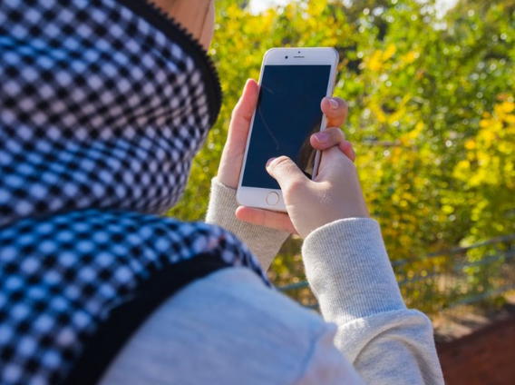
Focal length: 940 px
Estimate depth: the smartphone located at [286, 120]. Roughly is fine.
Roughly 804 millimetres.

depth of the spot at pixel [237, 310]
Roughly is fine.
Its depth is about 464 millimetres.

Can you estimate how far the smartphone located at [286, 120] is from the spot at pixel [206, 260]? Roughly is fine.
~340 millimetres

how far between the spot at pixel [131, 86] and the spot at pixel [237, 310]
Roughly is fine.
I'd say 132 millimetres.

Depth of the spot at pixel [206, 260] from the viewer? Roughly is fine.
Close to 482 millimetres.

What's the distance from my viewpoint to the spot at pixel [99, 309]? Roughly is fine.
The spot at pixel [99, 309] sits about 458 millimetres away.

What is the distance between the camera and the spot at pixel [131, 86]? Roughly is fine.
About 498 millimetres.

